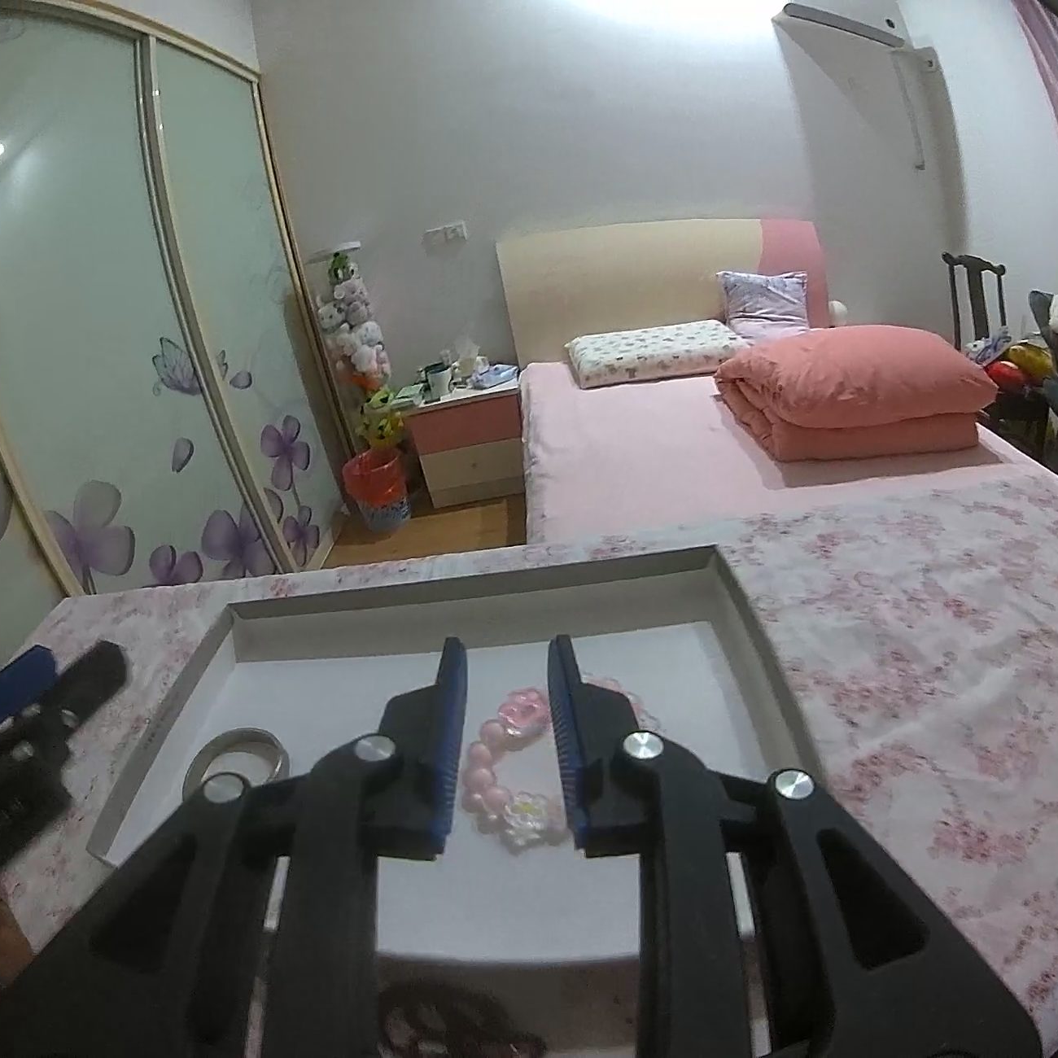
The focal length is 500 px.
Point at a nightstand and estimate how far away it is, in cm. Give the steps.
Pixel: (465, 435)
Edges: (459, 390), (480, 499)
Apparent size = sqrt((480 - 459)**2 + (499 - 390)**2) = 111 px
Physical size ~ 46.6 cm
Distance = focal length * physical size / apparent size = 500 * 46.6 / 111 = 209.9 cm
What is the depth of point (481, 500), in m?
2.12
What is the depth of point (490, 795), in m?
0.20
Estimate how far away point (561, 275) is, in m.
1.90
